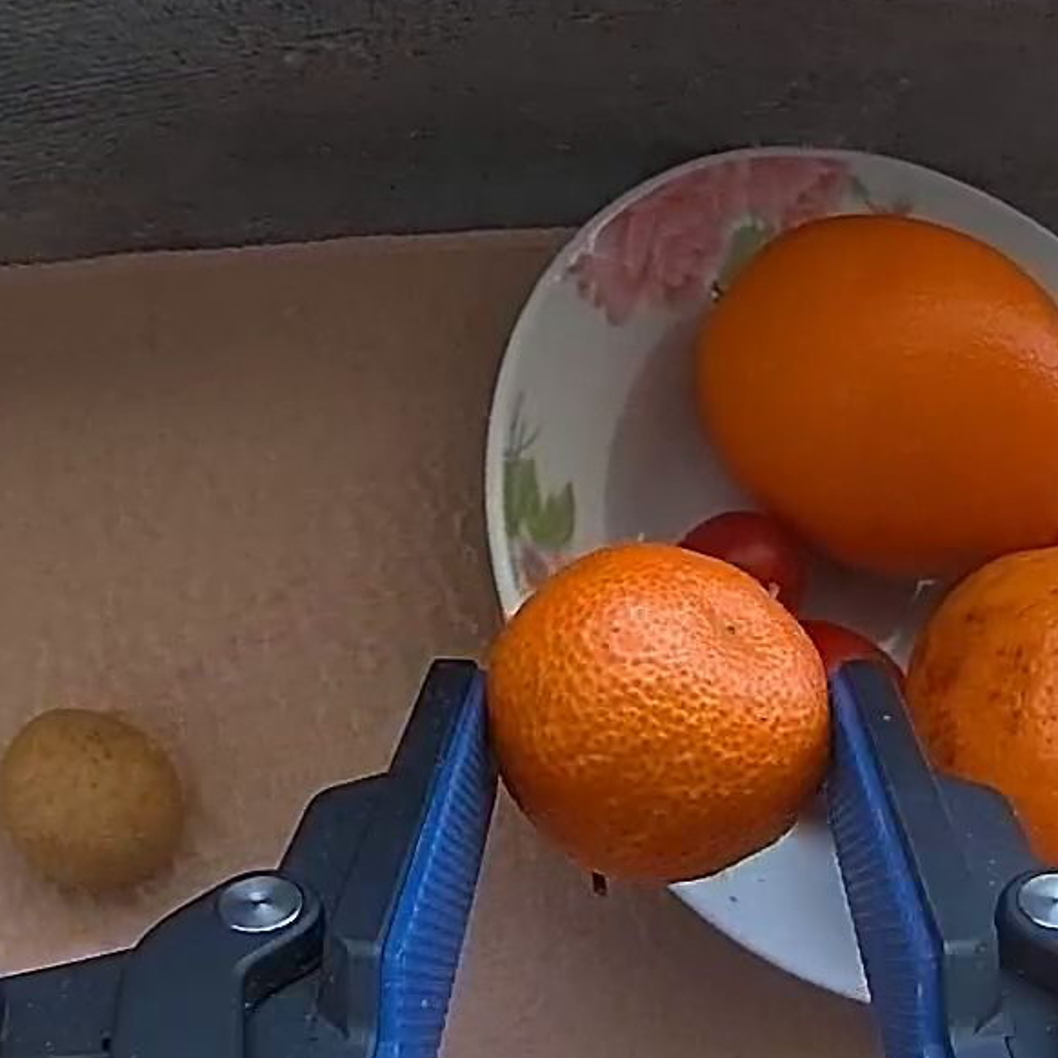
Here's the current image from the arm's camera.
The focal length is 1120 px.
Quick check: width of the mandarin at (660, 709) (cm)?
3 centimeters

